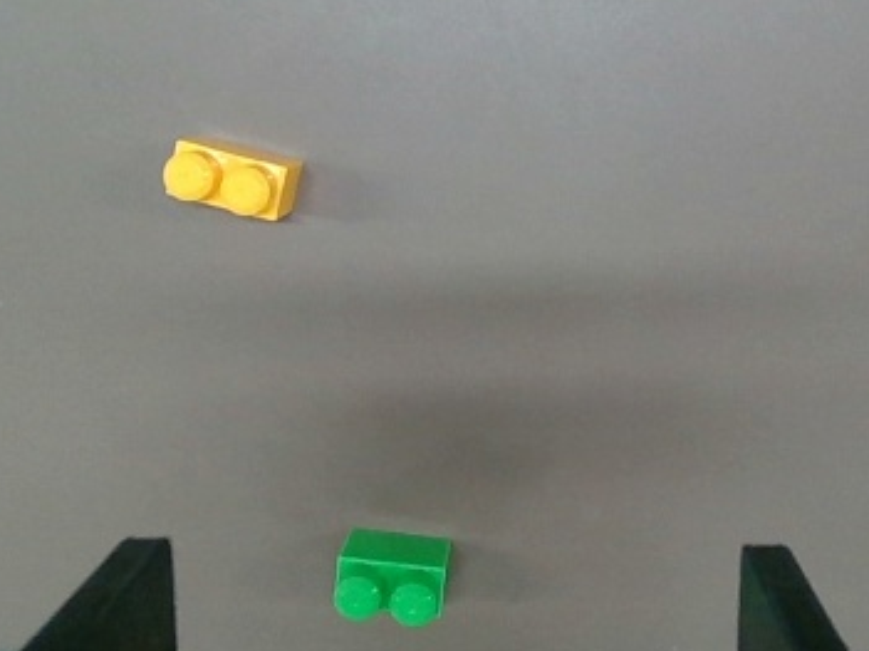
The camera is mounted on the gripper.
Input: Please say whether the green brick at column 392, row 573 is too wide for gripper fingers that open to 5 cm. (Y/N)
Output: Y
Input: To bring the green brick at column 392, row 573 to the yellow block at column 253, row 184, is the motion to the right or to the left in the image?
Output: Left
Input: Is a finger opening of 5 cm wide enough for the yellow block at column 253, row 184? (Y/N)
Output: Y
Input: In the image, going from the yellow block at column 253, row 184 to the green brick at column 392, row 573, is the direction up or down?
Output: Down
